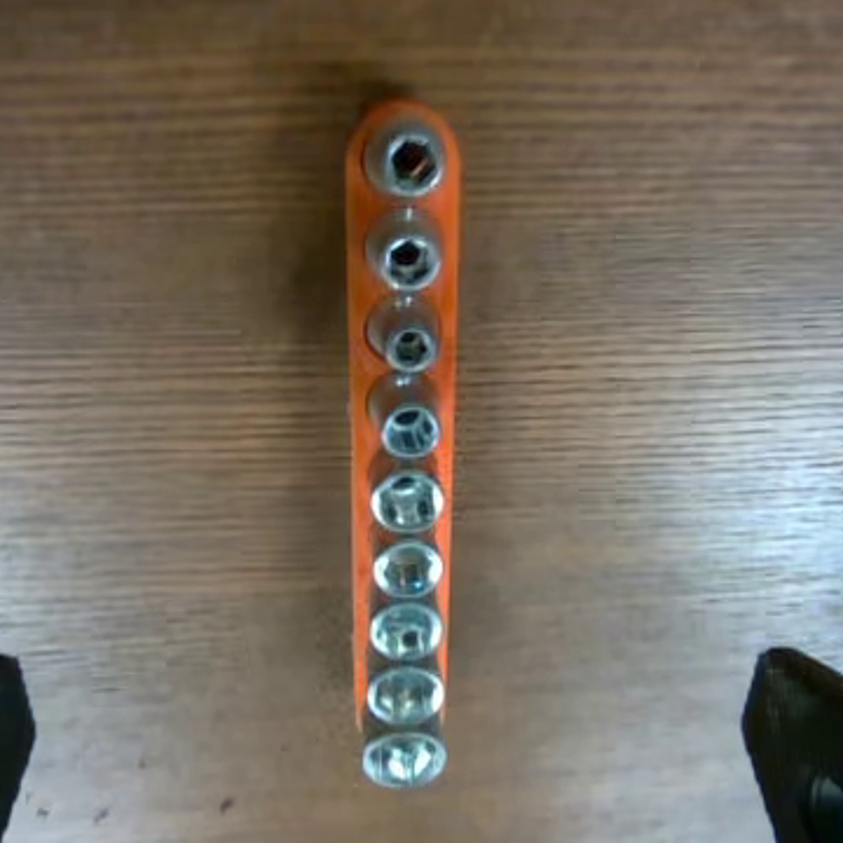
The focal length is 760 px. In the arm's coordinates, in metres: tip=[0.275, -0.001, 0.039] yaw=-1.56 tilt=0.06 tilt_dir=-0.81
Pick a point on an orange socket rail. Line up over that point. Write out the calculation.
Orange socket rail: at (408, 446)
Going straight down, the gripper lands at: (380, 552)
Error right in the picture ≈ 0.004 m
Error up in the picture ≈ 0.019 m
Picture right, in the arm's axes = (cos(yaw), sin(yaw)) = (cos(-1.56), sin(-1.56)) = (0.011, -1.000)
Picture up, in the arm's axes = (-sin(yaw), cos(yaw)) = (1.000, 0.011)
Move = error right · picture right + error up · picture up = 0.004 · (0.011, -1.000) + 0.019 · (1.000, 0.011) = (0.019, -0.004) m
New position = tip + move = (0.275, -0.001) + (0.019, -0.004) = (0.294, -0.005) m
Length of the move = √(0.019² + (-0.004)²) = 0.019 m
Lined up already (within 0.02 m)? 0.019 < 0.02, so yes
